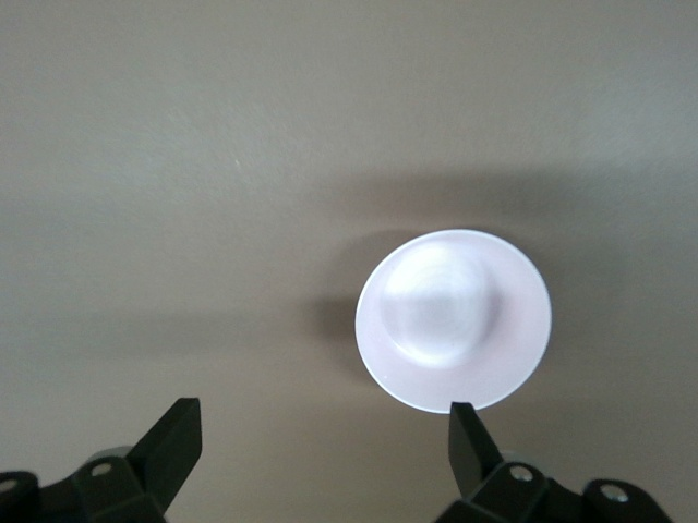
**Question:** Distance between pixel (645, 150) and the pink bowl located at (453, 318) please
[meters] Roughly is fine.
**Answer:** roughly 0.17 m

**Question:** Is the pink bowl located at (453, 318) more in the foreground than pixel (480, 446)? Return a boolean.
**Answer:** false

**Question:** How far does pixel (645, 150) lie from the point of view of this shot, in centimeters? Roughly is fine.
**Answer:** roughly 28 cm

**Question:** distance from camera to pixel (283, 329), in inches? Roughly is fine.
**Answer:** roughly 12 in

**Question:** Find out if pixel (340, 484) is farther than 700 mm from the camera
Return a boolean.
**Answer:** false

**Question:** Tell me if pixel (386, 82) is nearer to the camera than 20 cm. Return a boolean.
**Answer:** false

